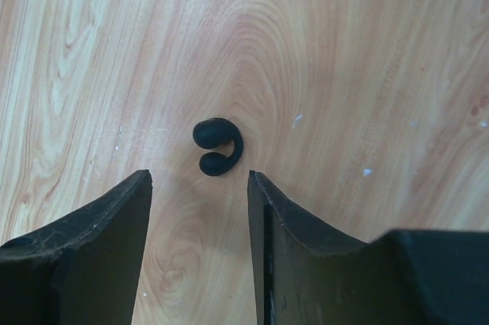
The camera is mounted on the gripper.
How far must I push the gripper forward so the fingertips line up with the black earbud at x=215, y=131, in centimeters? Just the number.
2.4
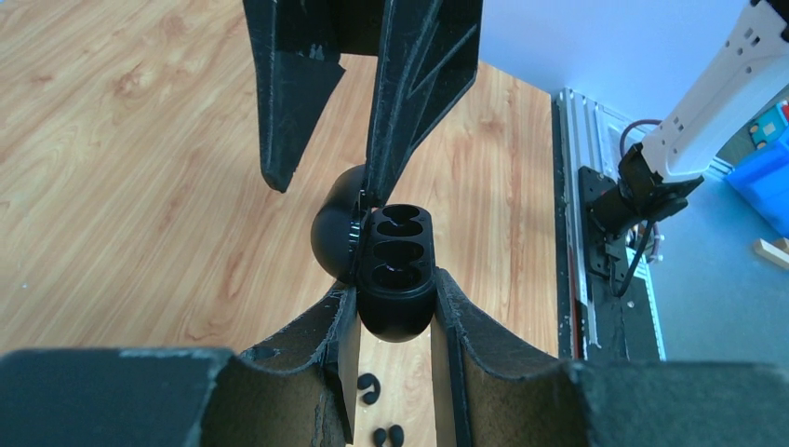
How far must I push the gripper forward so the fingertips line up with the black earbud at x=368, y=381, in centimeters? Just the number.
4.0
